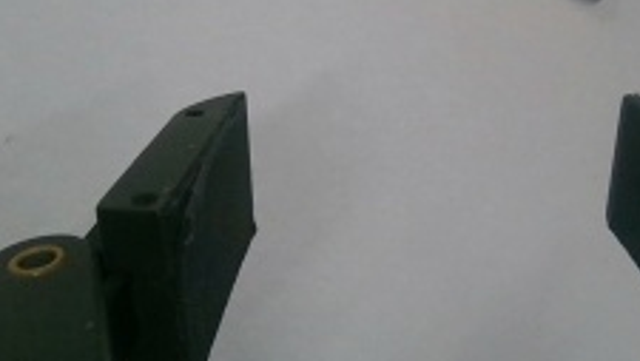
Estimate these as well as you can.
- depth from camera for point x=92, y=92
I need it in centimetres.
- 16.2 centimetres
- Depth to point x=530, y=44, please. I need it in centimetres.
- 22.4 centimetres
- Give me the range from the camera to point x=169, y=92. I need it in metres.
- 0.169 metres
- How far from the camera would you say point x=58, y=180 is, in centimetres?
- 15.1 centimetres
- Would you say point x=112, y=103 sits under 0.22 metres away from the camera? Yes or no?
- yes
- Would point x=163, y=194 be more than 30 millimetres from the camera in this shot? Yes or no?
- yes
